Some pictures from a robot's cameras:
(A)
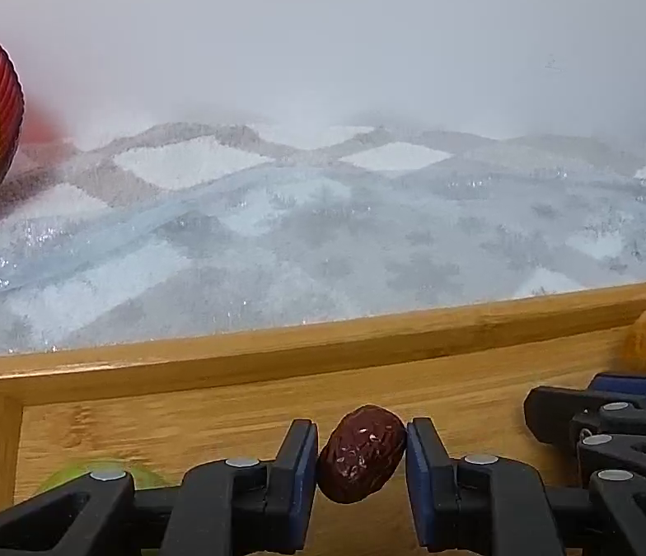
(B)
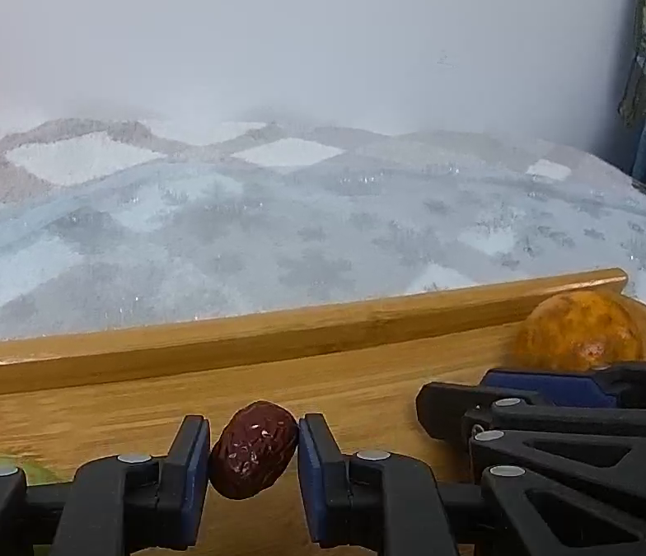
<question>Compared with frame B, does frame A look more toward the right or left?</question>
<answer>left</answer>
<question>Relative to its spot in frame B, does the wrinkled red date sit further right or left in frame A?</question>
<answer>right</answer>
